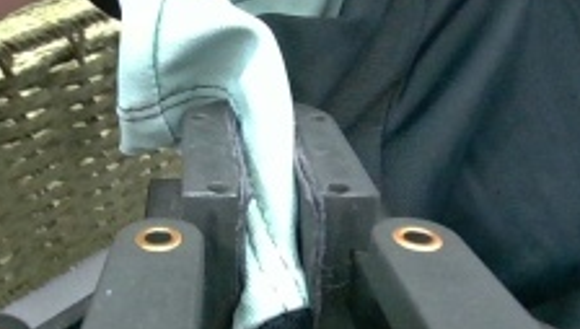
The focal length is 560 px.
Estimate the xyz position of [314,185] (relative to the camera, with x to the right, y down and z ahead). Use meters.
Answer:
(0.003, 0.003, 0.084)

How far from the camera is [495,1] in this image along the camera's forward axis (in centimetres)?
17.2

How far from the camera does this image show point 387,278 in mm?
69

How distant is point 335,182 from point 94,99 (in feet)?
0.485

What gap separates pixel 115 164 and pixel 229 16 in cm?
15.4

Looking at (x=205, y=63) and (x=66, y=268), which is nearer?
(x=205, y=63)

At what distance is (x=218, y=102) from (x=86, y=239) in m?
0.160

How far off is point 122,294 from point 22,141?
0.500ft

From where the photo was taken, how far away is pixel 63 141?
20.4 centimetres

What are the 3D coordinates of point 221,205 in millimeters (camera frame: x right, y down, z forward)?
(-10, 6, 78)

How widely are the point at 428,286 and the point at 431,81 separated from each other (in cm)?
10.5

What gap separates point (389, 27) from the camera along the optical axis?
0.513 ft

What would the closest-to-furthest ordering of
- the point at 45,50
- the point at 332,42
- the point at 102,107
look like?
the point at 332,42 → the point at 45,50 → the point at 102,107

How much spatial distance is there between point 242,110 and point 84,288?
6.81 inches

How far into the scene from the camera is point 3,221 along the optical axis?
0.666 ft

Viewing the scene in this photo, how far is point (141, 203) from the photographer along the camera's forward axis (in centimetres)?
25.6

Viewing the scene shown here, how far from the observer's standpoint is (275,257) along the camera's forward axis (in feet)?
0.284

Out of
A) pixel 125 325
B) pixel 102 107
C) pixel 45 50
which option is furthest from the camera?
pixel 102 107

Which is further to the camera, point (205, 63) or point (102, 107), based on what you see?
point (102, 107)

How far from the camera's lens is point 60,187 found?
0.704 ft

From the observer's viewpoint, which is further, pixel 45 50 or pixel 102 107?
pixel 102 107

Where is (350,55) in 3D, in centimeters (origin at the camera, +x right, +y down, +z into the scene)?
(1.5, -2.8, 14.8)

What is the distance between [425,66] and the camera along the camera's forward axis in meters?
0.161
